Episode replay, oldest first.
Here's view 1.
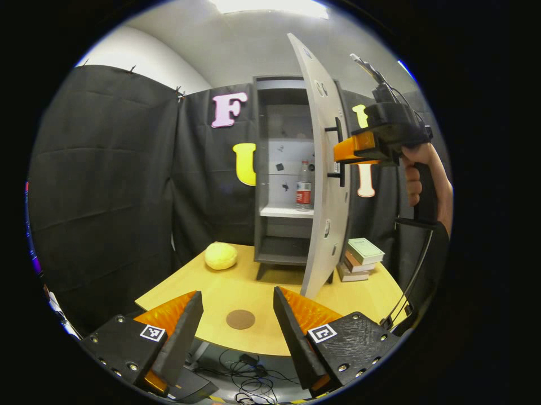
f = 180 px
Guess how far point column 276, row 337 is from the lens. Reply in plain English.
The depth is 39.1 centimeters.
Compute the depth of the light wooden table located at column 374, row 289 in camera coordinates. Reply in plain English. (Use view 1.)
Somewhere near 59.9 centimeters.
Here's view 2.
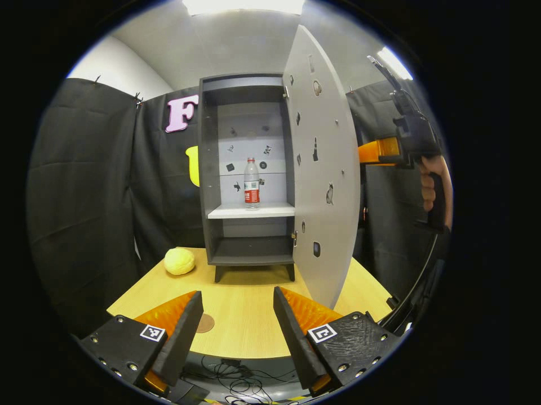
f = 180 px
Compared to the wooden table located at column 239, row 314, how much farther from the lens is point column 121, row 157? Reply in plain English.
Close to 46.6 centimeters.
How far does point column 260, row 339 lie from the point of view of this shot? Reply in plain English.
37.8 centimeters.
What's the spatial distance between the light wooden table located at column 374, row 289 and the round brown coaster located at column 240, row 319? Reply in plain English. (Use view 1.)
Roughly 57.5 centimeters.
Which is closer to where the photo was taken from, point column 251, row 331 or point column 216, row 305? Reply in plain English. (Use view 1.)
point column 251, row 331
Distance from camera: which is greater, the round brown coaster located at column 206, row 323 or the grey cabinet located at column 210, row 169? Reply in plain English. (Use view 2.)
The grey cabinet lies farther out.
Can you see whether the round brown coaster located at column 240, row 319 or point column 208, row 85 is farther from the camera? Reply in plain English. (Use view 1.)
Point column 208, row 85 is the more distant one.
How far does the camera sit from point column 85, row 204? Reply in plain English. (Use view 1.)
Roughly 56.2 centimeters from the viewpoint.
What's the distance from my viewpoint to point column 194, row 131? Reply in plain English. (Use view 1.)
Around 116.4 centimeters.
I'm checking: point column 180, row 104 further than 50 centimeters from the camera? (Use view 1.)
yes
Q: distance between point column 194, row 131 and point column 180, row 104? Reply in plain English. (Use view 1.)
I get 36.3 centimeters.
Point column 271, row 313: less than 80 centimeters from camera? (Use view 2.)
yes
